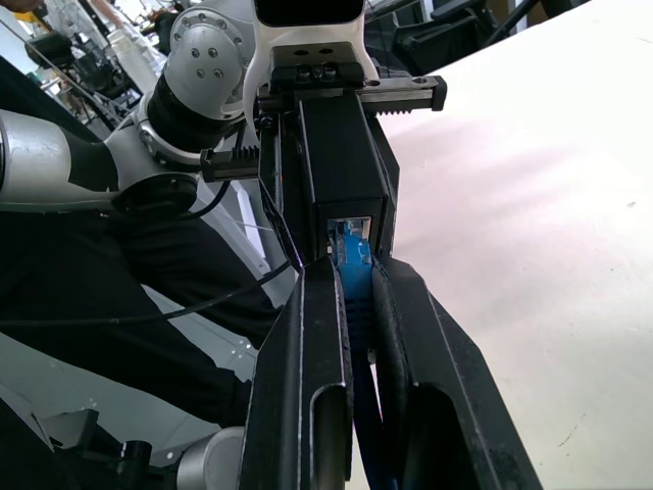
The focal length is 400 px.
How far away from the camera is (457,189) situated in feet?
1.073

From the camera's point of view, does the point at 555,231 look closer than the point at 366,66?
No

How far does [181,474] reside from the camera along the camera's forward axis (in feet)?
1.189

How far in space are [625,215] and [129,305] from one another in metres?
0.759

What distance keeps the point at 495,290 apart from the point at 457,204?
0.091 m

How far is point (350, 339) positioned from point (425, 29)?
1.104 m

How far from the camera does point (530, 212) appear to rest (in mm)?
276

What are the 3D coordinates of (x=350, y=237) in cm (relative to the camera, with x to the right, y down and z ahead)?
(0.8, -0.2, 10.6)

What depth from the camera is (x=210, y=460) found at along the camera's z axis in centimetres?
35.9

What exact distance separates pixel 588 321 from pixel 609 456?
67 millimetres

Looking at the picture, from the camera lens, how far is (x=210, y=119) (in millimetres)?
257

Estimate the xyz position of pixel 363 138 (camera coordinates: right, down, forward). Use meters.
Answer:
(0.013, -0.031, 0.118)

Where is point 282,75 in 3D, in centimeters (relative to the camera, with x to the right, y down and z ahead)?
(-1.4, -6.0, 14.1)

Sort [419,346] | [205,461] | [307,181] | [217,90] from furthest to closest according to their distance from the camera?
[205,461] → [217,90] → [307,181] → [419,346]

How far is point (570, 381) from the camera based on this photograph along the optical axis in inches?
7.47

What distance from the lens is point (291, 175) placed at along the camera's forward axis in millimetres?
124

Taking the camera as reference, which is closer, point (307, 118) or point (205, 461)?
point (307, 118)

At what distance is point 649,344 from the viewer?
18.4 centimetres

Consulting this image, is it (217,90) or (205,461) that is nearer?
(217,90)

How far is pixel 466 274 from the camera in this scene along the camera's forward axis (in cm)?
26.5

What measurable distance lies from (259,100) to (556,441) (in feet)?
0.625

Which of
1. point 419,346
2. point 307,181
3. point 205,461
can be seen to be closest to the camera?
point 419,346
